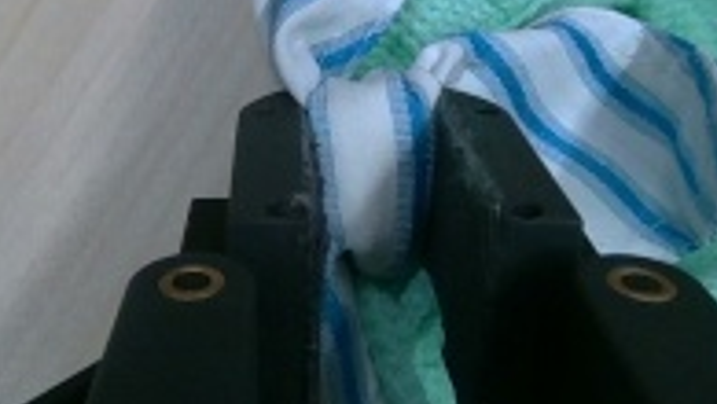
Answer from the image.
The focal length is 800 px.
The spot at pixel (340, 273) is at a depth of 3.9 inches.
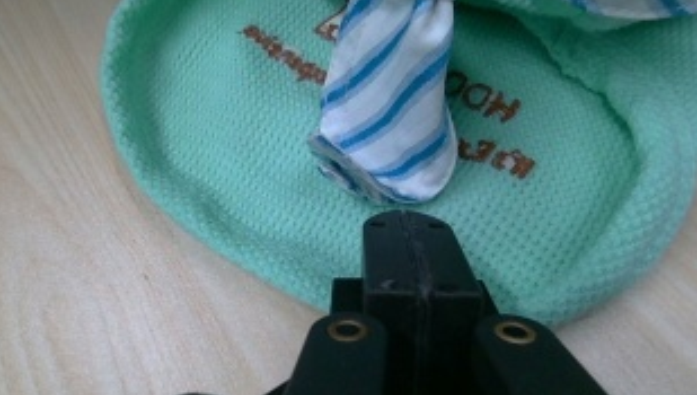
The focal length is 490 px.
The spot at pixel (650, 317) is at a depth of 4.3 inches.
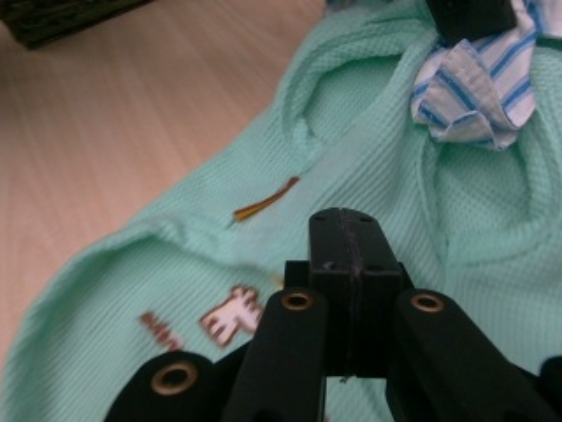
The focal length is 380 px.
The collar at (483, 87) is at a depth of 4.8 inches.
